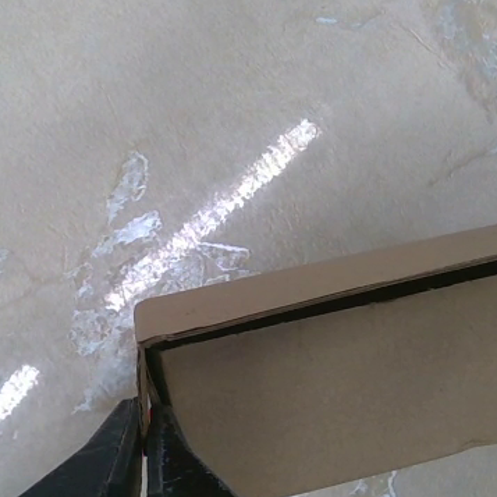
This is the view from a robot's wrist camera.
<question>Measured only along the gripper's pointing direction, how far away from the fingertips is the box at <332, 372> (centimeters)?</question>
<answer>0.7 cm.</answer>
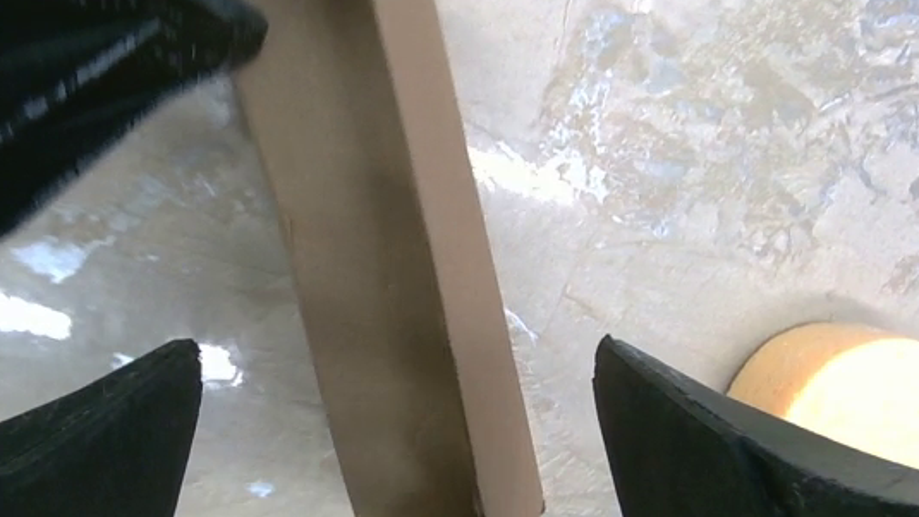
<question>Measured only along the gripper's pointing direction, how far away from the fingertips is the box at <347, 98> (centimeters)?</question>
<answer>5.5 cm.</answer>
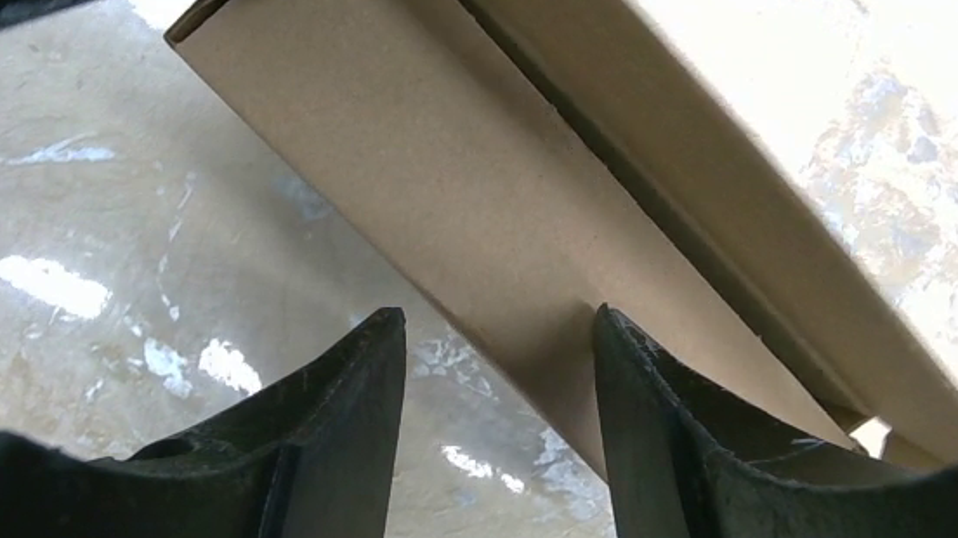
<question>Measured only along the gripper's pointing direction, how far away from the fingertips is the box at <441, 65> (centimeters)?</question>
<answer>3.7 cm.</answer>
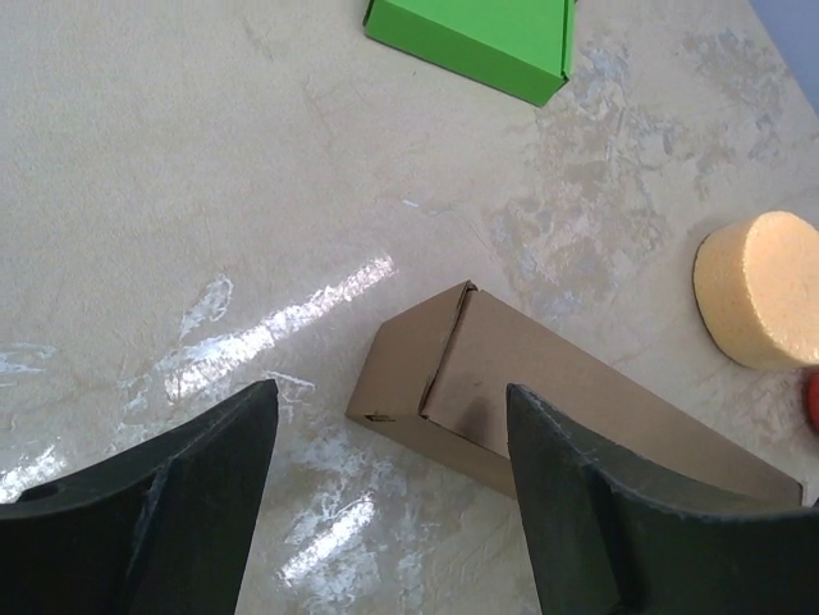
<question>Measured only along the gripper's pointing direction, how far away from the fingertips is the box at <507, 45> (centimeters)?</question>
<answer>23.1 cm.</answer>
